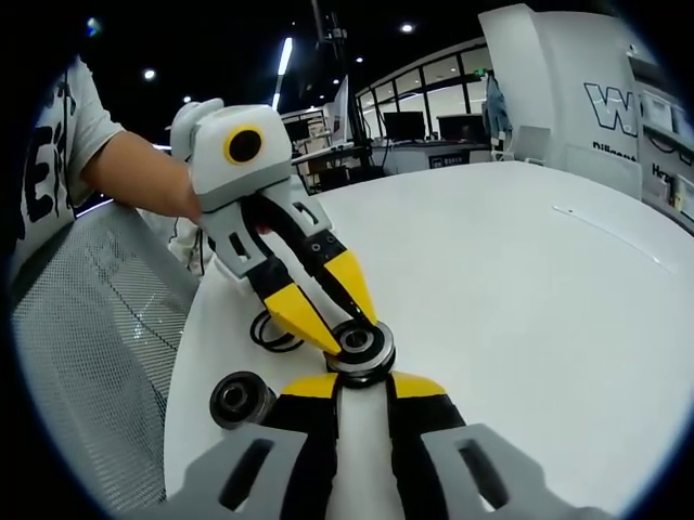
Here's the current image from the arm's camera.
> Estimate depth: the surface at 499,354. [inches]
5 in.
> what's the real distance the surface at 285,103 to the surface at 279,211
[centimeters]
442 cm.
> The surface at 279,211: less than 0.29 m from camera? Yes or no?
Yes.
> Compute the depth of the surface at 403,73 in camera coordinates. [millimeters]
2617 mm.
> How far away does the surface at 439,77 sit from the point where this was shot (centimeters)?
221 cm.
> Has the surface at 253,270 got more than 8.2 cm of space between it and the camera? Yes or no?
Yes.
